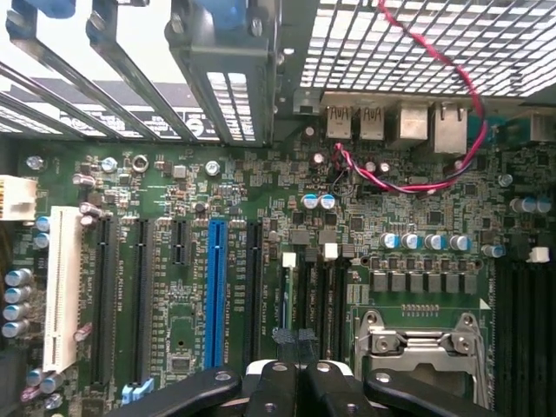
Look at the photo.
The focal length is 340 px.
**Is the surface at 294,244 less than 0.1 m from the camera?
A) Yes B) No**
B)

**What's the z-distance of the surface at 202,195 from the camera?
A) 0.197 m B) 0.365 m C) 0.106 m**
A)

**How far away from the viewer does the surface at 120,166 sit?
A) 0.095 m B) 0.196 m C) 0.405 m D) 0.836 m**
B)

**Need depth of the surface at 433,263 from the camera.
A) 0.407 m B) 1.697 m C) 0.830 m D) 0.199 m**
D)

